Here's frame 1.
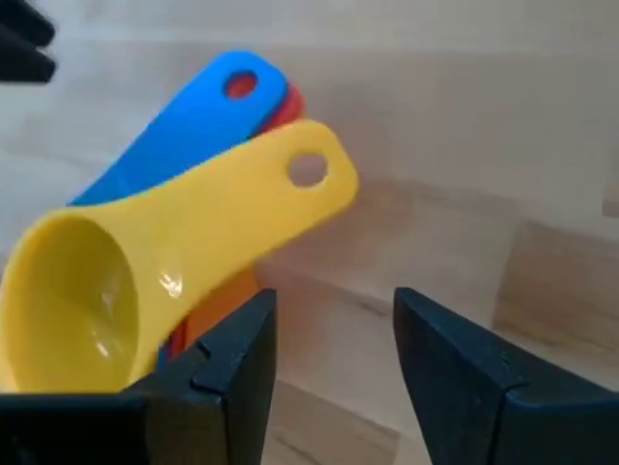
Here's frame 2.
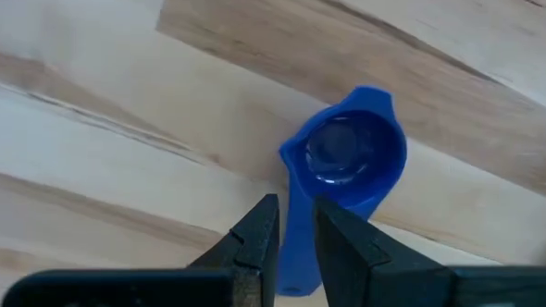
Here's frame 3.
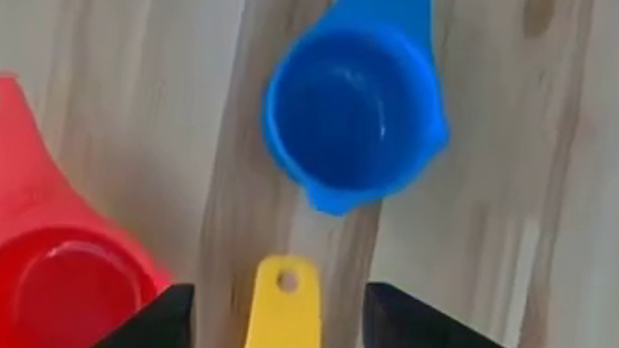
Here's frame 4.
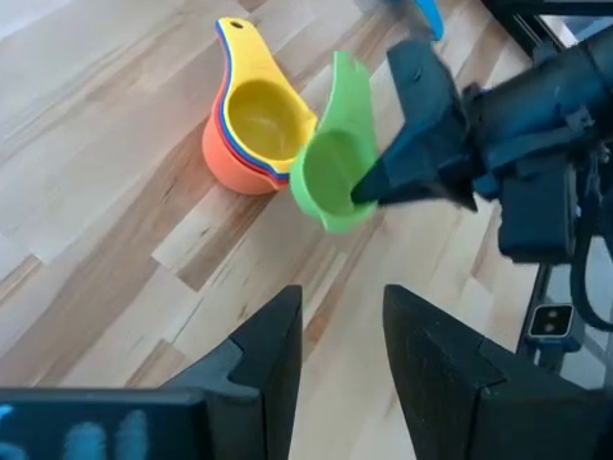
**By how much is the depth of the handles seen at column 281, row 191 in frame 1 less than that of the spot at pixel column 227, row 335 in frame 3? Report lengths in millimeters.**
174 millimeters.

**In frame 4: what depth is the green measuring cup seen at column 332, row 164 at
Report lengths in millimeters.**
292 millimeters.

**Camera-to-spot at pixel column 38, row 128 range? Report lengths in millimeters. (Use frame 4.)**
291 millimeters.

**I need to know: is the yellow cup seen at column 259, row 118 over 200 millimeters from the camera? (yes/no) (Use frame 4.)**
Yes.

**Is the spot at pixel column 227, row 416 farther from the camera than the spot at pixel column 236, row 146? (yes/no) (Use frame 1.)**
No.

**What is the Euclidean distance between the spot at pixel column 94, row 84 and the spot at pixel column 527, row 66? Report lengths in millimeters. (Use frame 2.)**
214 millimeters.

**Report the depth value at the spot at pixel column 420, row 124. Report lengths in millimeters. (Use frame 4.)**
190 millimeters.

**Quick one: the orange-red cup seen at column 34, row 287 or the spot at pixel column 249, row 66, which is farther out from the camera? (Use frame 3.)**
The spot at pixel column 249, row 66.

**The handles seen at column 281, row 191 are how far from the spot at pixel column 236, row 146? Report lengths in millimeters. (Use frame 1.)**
18 millimeters.

